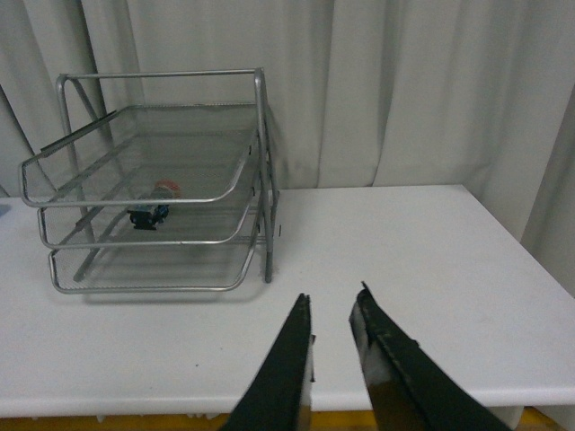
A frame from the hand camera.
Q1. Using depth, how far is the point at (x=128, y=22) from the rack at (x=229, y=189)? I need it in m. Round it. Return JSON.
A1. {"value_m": 0.40}

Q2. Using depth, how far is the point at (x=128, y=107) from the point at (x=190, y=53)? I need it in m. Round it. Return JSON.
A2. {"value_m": 0.15}

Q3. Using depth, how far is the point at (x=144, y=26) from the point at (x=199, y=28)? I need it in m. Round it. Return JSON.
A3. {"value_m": 0.09}

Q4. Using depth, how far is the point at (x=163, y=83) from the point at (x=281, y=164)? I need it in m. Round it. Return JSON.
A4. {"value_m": 0.26}

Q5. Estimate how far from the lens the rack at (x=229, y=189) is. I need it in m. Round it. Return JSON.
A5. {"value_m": 0.38}

